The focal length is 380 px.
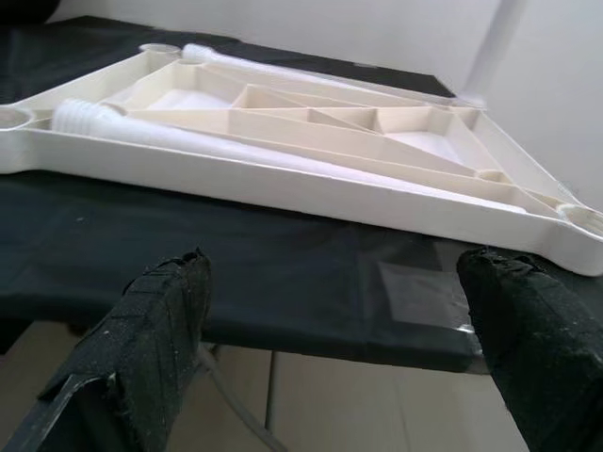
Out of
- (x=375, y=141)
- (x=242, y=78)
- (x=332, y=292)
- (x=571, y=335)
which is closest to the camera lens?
(x=571, y=335)

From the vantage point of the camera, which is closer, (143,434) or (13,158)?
(143,434)

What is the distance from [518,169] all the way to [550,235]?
0.477ft

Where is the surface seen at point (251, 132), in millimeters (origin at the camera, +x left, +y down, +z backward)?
(51, -87, -361)

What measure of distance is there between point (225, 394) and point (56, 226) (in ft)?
1.51

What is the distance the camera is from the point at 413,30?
2.809ft

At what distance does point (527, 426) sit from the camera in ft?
0.24

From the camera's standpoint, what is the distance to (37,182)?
262mm

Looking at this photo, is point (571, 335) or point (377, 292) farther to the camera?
point (377, 292)

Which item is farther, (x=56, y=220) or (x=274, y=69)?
(x=274, y=69)

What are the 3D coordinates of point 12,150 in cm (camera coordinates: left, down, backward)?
(20.0, -5.1, -25.7)

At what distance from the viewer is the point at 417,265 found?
0.856ft

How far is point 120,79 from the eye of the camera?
0.42 m

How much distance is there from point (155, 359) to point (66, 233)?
0.20m

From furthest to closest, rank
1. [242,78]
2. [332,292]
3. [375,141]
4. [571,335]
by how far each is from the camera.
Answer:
[242,78] > [375,141] > [332,292] > [571,335]

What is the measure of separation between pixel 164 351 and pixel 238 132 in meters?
0.31

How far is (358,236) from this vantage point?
0.28m

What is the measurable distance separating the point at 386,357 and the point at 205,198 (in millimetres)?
168

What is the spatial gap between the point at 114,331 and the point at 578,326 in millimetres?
81

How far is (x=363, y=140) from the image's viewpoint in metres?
0.36

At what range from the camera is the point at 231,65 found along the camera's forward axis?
0.52 meters

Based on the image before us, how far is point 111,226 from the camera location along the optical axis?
238mm

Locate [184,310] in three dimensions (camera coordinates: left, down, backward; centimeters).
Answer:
(2.7, 1.9, -8.5)
